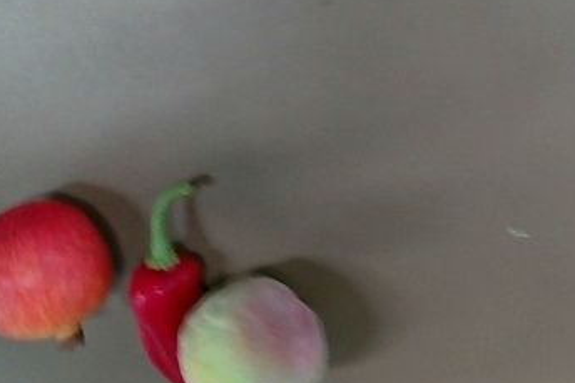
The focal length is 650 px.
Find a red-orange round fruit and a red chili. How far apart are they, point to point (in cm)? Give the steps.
Red-orange round fruit: at (37, 266), depth ~ 34.8 cm
Red chili: at (167, 286), depth ~ 36.6 cm
Offset in the image plane ~ 6.7 cm
Depth offset = 36.6 - 34.8 = 1.8 cm
Total distance = sqrt(offset in the image plane**2 + depth offset**2) = sqrt(6.7**2 + 1.8**2) = 6.9 cm
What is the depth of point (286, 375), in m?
0.336
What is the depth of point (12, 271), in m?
0.345
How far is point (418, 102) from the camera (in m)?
0.317
